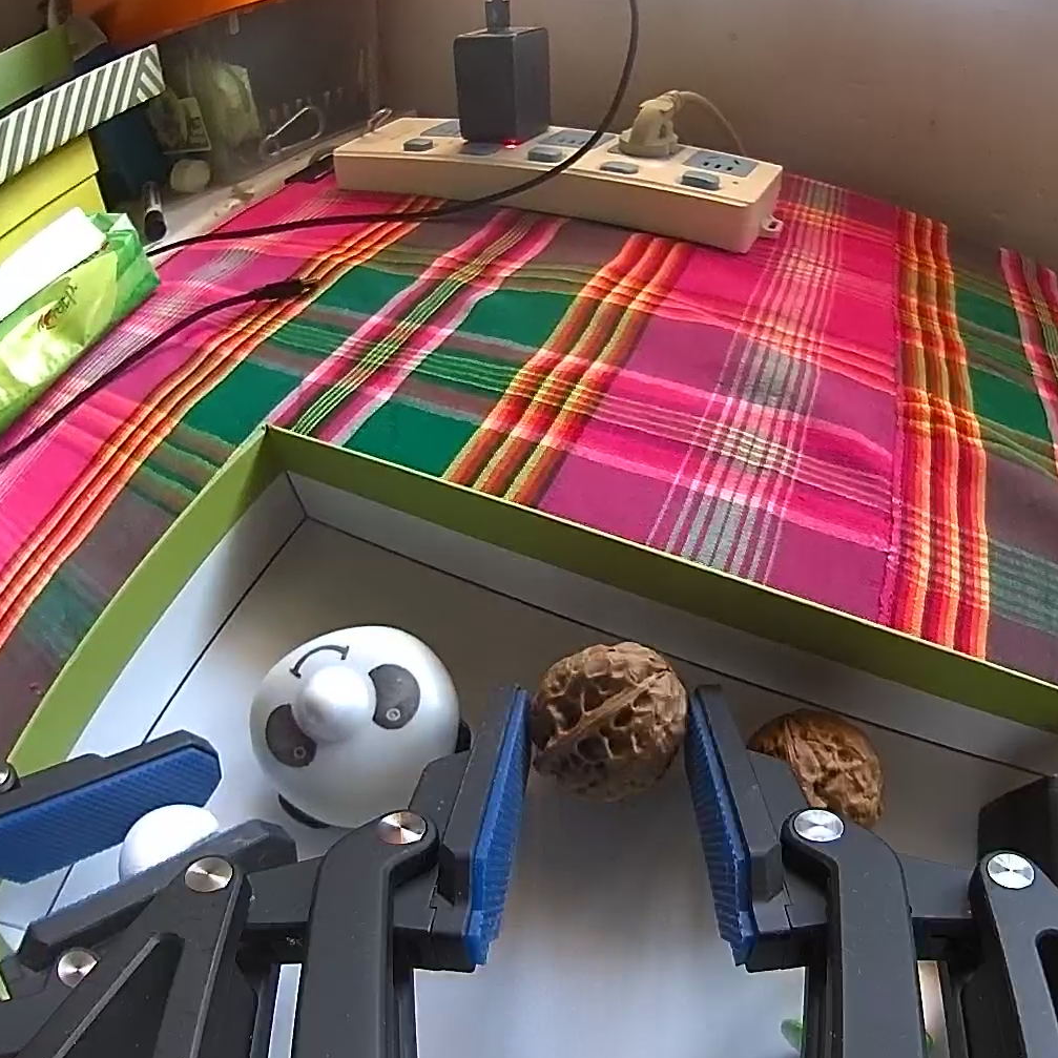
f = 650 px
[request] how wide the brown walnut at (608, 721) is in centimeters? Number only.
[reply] 2.7
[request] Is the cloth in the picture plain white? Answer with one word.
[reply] No
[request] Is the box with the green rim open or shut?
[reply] The box is open at the top.
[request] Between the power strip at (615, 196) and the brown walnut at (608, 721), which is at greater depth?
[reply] power strip
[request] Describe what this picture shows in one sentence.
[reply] Black grippers with blue pads reach into a shallow green-edged box holding walnuts and a white object with a panda-like face, with a power strip on a colorful plaid cloth behind it.
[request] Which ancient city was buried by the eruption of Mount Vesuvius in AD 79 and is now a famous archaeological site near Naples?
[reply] The city was Pompeii.
